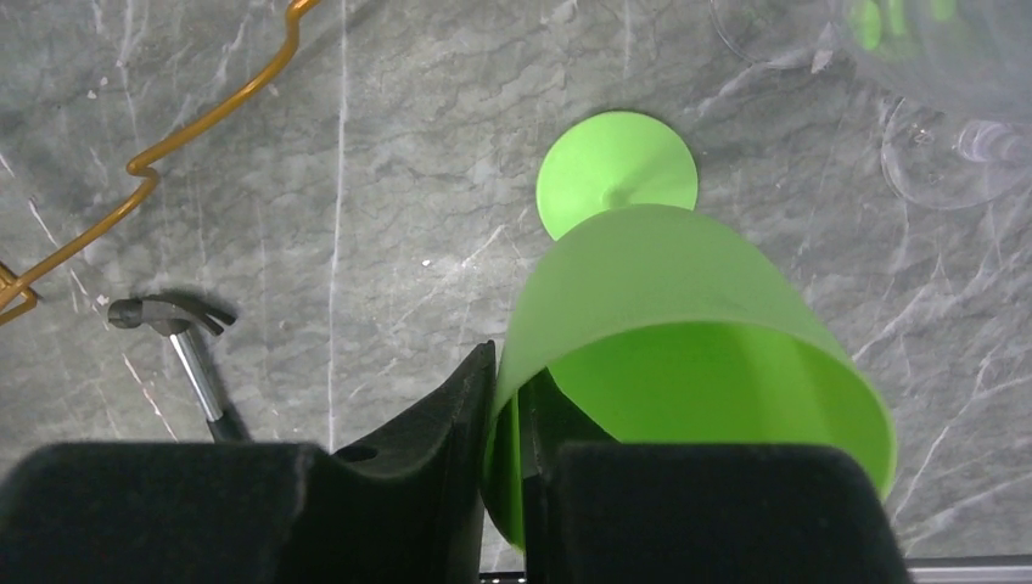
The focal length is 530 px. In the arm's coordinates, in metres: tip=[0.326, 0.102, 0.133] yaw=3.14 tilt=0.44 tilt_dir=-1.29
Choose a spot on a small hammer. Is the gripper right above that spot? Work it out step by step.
Small hammer: pixel (166, 310)
Where the gripper would land: (547, 218)
Error right in the image ≈ -0.211 m
Error up in the image ≈ -0.055 m
Image right, in the arm's axes = (cos(yaw), sin(yaw)) = (cos(3.14), sin(3.14)) = (-1.000, 0.002)
Image up, in the arm's axes = (-sin(yaw), cos(yaw)) = (-0.002, -1.000)
Move = error right · image right + error up · image up = -0.211 · (-1.000, 0.002) + (-0.055) · (-0.002, -1.000) = (0.211, 0.055) m
New position = tip + move = (0.326, 0.102) + (0.211, 0.055) = (0.537, 0.157) m
Distance to move = √(0.211² + 0.055²) = 0.218 m
Lined up (within 0.02 m)? 0.218 ≥ 0.02, so no
